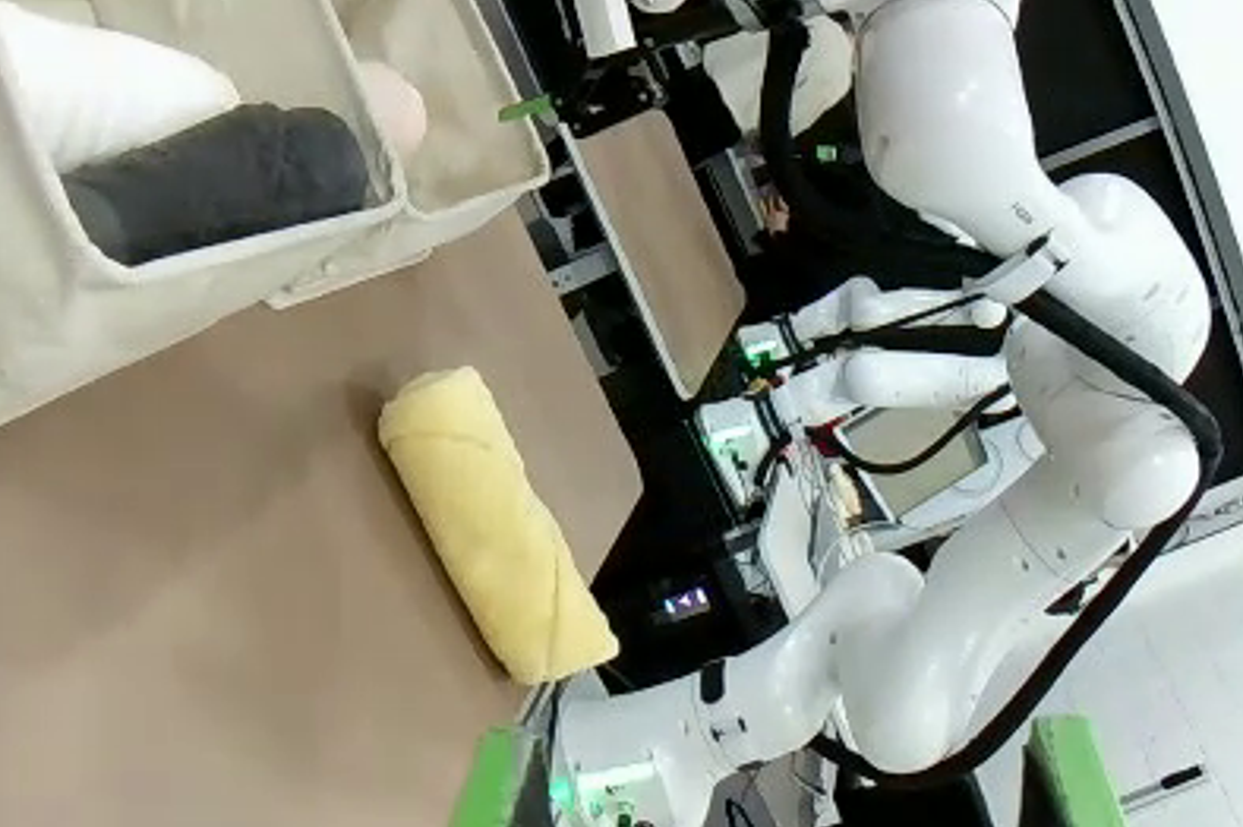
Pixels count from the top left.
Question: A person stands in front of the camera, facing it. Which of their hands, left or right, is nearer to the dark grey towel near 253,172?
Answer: Right

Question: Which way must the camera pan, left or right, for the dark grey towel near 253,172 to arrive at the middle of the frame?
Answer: Left

